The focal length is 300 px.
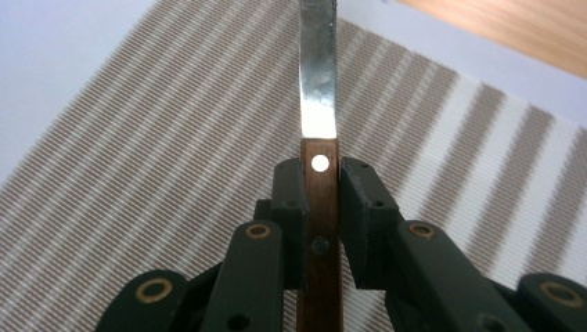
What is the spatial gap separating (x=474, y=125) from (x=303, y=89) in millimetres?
90

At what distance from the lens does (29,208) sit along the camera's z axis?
131 mm

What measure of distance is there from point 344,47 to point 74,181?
141 mm

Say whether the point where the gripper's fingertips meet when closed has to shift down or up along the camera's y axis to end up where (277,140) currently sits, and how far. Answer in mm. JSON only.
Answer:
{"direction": "up", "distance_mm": 18}

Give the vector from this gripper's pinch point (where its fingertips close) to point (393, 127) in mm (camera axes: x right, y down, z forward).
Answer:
(37, -24, 25)

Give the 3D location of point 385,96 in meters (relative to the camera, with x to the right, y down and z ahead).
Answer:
(0.044, -0.033, 0.142)

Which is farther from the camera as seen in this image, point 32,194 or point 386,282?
point 32,194

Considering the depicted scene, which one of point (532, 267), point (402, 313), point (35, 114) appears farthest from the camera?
point (35, 114)

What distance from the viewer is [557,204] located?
0.418 feet

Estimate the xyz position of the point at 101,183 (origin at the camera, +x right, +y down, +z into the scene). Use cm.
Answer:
(-8.5, 0.8, 13.3)

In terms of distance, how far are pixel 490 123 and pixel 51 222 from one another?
200 millimetres

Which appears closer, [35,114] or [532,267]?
[532,267]

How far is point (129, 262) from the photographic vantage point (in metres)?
0.12

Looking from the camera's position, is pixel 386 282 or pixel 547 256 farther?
pixel 547 256

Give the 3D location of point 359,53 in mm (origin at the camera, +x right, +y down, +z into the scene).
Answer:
(33, -56, 149)

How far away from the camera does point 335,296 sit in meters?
0.09

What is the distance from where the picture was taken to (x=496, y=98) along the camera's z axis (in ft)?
0.46

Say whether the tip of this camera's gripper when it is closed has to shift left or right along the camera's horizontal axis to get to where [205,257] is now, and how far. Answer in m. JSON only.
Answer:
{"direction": "left", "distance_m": 0.045}

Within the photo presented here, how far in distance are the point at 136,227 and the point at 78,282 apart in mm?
31

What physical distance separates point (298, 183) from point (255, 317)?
42mm

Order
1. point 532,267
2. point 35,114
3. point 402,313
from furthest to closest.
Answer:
point 35,114 → point 532,267 → point 402,313

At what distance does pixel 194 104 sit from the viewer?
14.2 cm

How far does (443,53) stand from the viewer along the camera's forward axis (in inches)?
5.83

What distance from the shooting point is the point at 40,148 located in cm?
13.8

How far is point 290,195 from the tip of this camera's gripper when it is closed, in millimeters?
36

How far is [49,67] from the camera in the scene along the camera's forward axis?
149 millimetres

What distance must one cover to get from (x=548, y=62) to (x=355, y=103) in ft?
0.34
